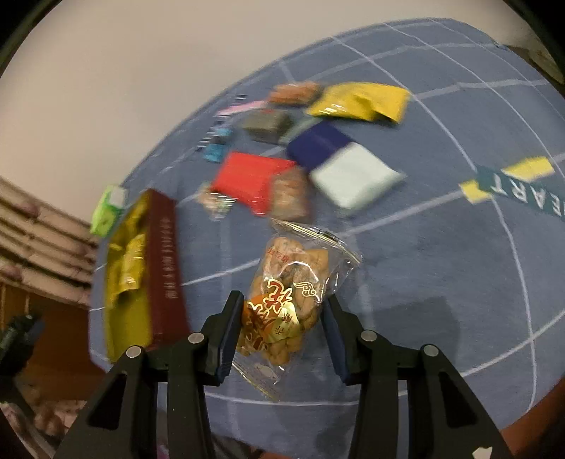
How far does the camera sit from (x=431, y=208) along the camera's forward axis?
0.132m

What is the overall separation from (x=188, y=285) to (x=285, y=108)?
0.841 feet

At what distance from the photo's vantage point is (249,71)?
36.5 centimetres

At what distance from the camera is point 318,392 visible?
12.8cm

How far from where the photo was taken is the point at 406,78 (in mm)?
176

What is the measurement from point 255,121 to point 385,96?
0.501ft

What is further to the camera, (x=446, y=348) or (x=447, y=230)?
(x=447, y=230)

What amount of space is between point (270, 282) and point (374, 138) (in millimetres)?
163

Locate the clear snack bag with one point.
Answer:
(286, 300)

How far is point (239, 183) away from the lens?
0.221 m

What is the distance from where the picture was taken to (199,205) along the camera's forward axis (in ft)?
0.891

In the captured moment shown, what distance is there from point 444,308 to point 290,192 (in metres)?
0.144

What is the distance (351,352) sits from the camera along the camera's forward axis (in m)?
0.068

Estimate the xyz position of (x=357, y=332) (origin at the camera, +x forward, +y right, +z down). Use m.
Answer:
(0.079, 0.031, 0.037)

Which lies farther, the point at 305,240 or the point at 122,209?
the point at 122,209

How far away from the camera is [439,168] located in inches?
5.33

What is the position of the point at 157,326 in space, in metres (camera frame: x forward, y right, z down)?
(0.174, -0.120, 0.084)

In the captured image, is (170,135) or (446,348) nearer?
(446,348)
